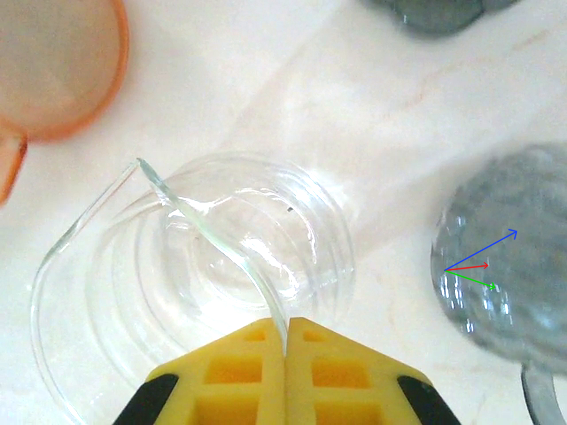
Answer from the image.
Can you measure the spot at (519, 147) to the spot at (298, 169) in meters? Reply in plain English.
The 3D distance between the spot at (519, 147) and the spot at (298, 169) comes to 0.116 m.

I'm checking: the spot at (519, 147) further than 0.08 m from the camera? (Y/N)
Y

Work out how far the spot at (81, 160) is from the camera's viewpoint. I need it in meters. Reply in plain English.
Judging by eye, the spot at (81, 160) is 0.186 m from the camera.

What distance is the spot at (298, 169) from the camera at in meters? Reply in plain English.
The spot at (298, 169) is at a depth of 0.184 m.

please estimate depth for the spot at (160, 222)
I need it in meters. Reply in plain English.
The spot at (160, 222) has a depth from the camera of 0.191 m.

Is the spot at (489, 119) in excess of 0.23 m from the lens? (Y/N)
N

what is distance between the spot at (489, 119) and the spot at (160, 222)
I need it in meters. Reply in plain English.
The 3D distance between the spot at (489, 119) and the spot at (160, 222) comes to 0.182 m.

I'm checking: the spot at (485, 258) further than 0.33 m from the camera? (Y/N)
N

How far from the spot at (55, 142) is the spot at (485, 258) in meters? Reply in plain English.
The distance of the spot at (485, 258) from the spot at (55, 142) is about 0.218 m.

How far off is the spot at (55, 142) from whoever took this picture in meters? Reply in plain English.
From the viewpoint of this photo, the spot at (55, 142) is 0.185 m away.

